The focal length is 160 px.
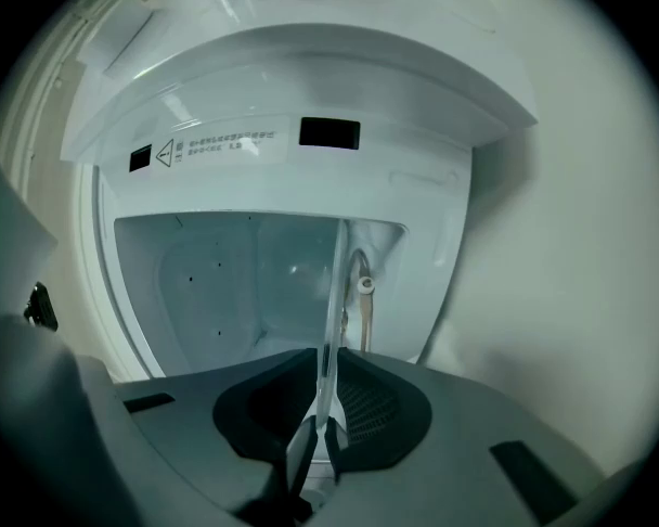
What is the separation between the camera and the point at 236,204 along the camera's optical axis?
6.0cm

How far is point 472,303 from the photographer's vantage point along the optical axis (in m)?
0.072

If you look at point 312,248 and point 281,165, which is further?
point 312,248

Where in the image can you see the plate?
(337, 282)

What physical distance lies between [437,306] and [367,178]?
0.069 m

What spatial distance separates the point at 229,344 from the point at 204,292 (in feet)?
0.369

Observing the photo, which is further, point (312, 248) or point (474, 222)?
point (312, 248)

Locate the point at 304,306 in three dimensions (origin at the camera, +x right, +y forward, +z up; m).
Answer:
(-0.054, 0.338, -0.091)

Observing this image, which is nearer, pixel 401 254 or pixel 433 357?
pixel 401 254

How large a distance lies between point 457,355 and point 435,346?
0.82 inches

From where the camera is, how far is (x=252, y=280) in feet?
1.011

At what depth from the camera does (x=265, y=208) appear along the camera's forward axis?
0.061 metres

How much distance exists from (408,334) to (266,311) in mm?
327

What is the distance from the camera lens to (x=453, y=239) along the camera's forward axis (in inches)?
2.52

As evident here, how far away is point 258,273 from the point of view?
0.317 m

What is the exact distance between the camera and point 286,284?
0.325 meters

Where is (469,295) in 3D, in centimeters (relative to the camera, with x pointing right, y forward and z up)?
(7.9, 7.4, -1.8)

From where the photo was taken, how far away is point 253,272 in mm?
307
